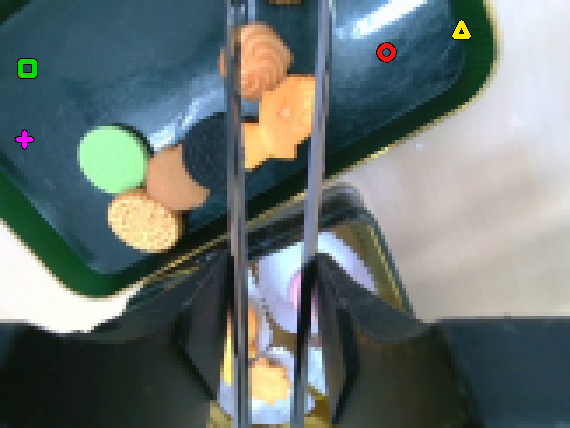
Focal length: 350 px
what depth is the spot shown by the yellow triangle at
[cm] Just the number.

19.5

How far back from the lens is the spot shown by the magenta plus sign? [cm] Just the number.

22.6

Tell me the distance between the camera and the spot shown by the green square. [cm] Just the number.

21.0

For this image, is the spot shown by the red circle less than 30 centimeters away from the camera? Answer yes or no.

Yes

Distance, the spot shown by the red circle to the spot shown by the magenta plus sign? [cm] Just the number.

23.6

